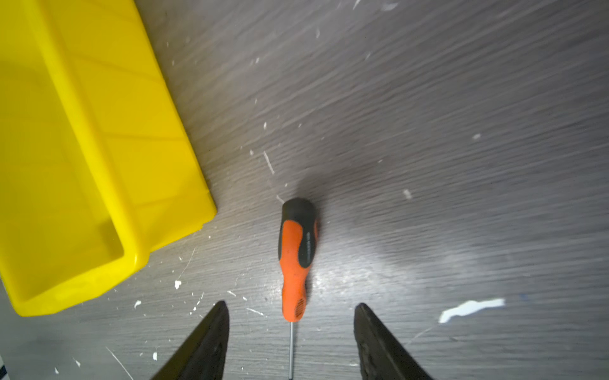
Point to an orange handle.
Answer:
(297, 263)
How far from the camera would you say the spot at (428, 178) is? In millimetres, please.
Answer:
119
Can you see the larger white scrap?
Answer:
yes
